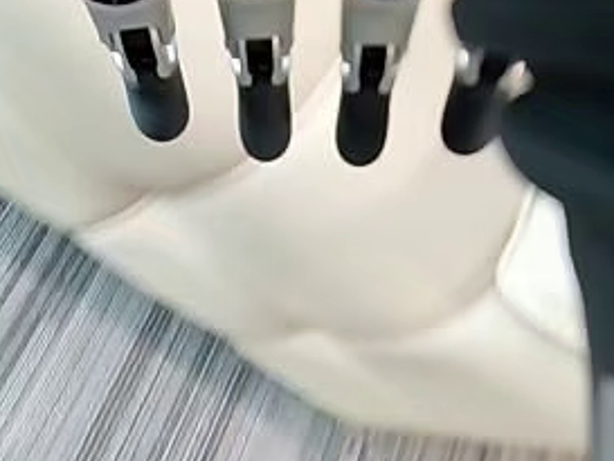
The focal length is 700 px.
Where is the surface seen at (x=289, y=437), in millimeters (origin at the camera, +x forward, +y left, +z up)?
(786, 20, -233)

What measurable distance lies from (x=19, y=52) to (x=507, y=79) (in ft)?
1.24

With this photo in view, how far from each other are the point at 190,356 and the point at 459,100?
0.62 metres

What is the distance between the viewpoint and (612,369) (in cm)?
7.1

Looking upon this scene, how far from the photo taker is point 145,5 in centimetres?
14.7

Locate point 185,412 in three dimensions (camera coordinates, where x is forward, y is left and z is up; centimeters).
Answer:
(72.3, 12.3, -18.6)

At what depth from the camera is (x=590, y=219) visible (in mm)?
66

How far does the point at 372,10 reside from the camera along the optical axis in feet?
0.48

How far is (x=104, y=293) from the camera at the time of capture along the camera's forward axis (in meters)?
0.70

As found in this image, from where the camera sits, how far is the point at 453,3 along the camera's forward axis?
0.235ft

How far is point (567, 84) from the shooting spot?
62 mm

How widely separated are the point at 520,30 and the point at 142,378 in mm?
686

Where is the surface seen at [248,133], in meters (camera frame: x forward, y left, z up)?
(0.216, 0.017, 0.029)

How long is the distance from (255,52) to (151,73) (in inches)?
1.09

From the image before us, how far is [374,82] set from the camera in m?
0.17

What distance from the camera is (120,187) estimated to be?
55.0cm

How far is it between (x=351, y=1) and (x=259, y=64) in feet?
0.16
